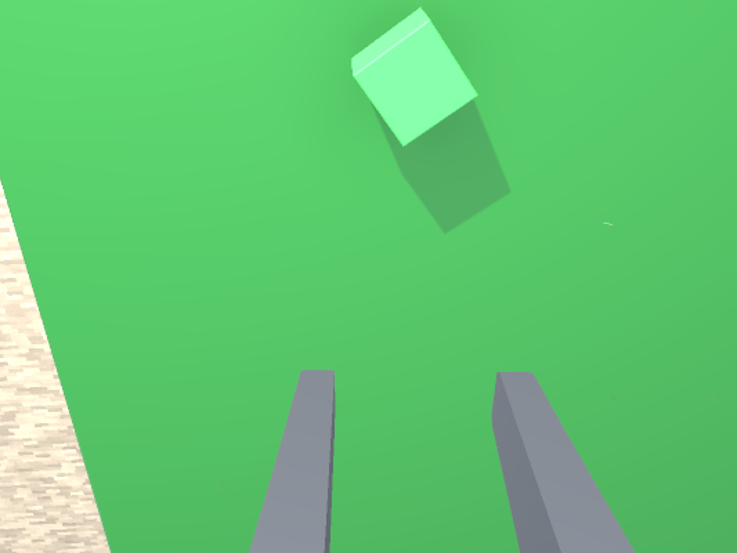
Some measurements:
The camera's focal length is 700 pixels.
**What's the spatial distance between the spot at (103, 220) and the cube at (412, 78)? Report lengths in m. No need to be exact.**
0.14

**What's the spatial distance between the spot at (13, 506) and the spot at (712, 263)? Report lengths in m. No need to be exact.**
1.66

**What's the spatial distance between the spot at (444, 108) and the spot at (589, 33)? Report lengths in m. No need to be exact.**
0.06

